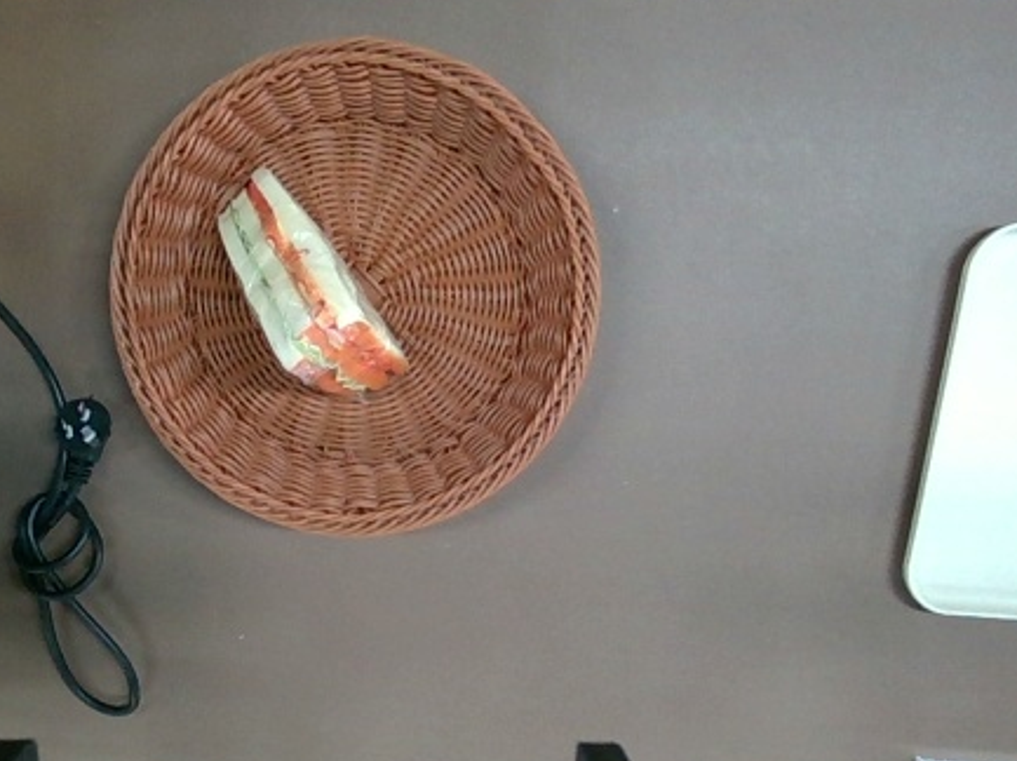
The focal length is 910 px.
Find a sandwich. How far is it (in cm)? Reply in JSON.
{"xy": [306, 287], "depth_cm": 48.6}
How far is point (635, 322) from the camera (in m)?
0.598
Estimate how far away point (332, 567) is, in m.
0.632
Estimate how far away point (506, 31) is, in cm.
56.2
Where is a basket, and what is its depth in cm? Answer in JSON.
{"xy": [506, 369], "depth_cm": 58.9}
